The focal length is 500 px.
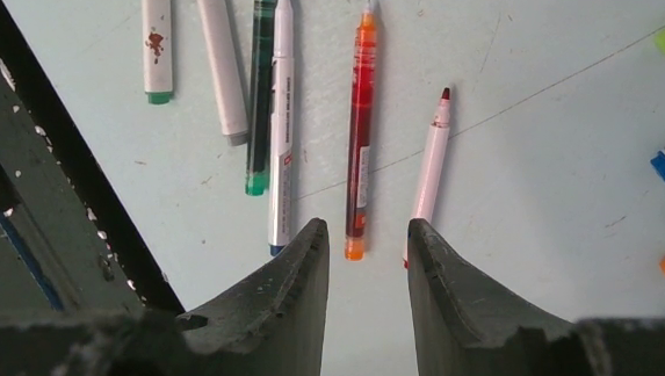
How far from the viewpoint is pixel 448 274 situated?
0.10 m

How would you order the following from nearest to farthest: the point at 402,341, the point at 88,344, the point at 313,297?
the point at 88,344
the point at 313,297
the point at 402,341

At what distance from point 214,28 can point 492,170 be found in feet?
0.47

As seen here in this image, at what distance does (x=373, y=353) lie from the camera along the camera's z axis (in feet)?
0.89

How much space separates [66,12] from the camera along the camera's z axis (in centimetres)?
26.2

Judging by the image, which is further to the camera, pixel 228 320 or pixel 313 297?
pixel 313 297

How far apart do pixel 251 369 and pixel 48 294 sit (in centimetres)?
30.6

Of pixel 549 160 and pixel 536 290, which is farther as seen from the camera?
pixel 536 290

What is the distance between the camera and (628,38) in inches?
7.39

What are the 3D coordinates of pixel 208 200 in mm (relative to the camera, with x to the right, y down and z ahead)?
(-65, 6, 271)

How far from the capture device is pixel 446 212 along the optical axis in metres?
0.23

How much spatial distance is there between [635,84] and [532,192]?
0.06m

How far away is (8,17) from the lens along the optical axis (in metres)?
0.28

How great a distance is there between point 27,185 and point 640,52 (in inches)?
12.80

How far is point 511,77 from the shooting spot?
0.21m

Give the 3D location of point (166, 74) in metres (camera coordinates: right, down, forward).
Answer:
(-0.081, -0.056, 0.249)

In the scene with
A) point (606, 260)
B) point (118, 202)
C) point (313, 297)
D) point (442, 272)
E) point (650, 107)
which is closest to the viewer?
point (442, 272)

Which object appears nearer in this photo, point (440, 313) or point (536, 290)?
point (440, 313)

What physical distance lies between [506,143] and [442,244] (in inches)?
4.50

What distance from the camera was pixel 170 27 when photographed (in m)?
0.24

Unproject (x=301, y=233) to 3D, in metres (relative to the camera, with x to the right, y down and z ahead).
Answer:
(-0.008, 0.012, 0.131)

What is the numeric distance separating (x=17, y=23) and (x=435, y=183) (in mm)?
235

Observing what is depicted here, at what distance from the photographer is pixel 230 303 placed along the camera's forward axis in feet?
0.29
